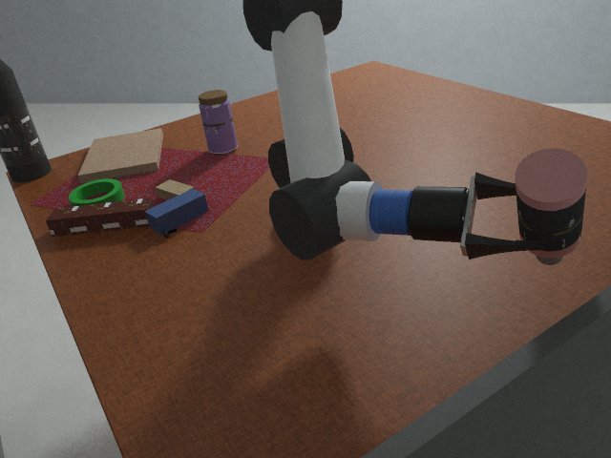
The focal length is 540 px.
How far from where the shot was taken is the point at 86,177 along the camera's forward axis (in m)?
1.164

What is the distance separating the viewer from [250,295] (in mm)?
777

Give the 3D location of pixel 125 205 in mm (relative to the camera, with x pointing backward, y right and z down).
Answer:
(-979, -329, -43)

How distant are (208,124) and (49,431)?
991mm

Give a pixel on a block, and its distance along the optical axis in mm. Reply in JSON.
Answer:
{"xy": [172, 189], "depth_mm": 1046}

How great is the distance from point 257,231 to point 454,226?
41.5 cm

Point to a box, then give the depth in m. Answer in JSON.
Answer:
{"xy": [99, 217], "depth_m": 0.963}

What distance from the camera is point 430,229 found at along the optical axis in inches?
23.83

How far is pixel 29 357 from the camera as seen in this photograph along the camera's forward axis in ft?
5.773

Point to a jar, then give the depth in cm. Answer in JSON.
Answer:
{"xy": [218, 121], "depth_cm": 117.1}

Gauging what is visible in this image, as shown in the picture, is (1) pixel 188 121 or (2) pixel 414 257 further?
(1) pixel 188 121

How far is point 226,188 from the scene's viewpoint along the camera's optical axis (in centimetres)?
107.3

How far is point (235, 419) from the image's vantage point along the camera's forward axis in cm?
59.4

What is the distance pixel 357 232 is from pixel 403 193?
0.234 feet

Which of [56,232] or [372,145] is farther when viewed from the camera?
[372,145]

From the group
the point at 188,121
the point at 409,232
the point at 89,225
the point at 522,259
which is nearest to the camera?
the point at 409,232

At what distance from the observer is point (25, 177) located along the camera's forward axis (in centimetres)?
120.4

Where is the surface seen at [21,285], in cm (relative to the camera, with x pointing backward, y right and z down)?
(-211.7, -112.1, 22.4)

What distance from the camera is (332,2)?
29.38 inches

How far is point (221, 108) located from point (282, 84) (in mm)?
477
